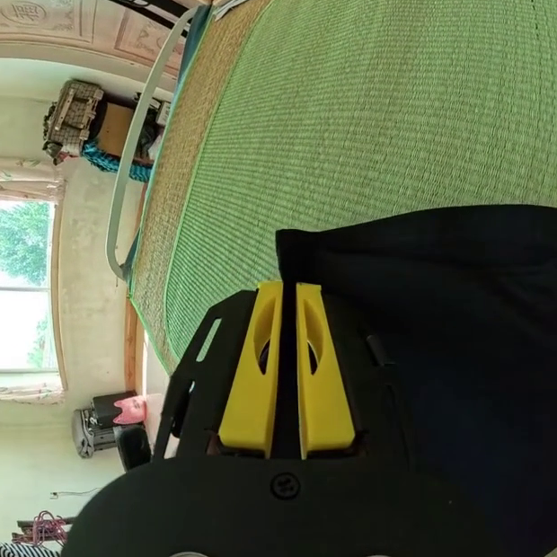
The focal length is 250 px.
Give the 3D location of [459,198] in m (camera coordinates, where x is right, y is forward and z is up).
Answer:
(0.123, 0.140, 0.056)

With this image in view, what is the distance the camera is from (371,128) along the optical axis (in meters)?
0.191

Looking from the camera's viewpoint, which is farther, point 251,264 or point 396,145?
point 251,264

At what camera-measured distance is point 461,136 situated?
13.7 cm

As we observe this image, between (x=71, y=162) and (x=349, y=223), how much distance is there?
2.994 meters

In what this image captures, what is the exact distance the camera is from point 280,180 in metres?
0.270

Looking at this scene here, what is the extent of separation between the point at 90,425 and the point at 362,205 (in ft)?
13.723

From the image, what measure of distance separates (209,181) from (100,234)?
9.229ft

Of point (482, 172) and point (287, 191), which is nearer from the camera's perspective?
point (482, 172)

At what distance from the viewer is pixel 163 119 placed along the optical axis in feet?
5.366

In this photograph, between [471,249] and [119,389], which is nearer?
[471,249]

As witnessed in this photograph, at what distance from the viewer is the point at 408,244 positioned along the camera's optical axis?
0.494 feet

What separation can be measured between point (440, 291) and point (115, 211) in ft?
2.731

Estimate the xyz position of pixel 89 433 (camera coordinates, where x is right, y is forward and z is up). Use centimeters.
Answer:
(-267.3, 247.3, -211.5)

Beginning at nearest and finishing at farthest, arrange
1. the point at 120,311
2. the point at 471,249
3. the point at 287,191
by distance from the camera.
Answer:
the point at 471,249
the point at 287,191
the point at 120,311

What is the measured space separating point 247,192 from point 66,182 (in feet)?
9.362

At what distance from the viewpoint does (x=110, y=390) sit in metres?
3.080

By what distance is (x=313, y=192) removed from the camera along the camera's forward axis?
0.766 ft

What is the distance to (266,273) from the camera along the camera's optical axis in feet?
0.884

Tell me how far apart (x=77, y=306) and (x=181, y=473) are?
3.471 metres

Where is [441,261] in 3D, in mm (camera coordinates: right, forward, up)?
(101, 137, 12)

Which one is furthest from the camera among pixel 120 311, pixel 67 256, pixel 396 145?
pixel 120 311

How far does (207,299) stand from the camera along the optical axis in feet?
1.184
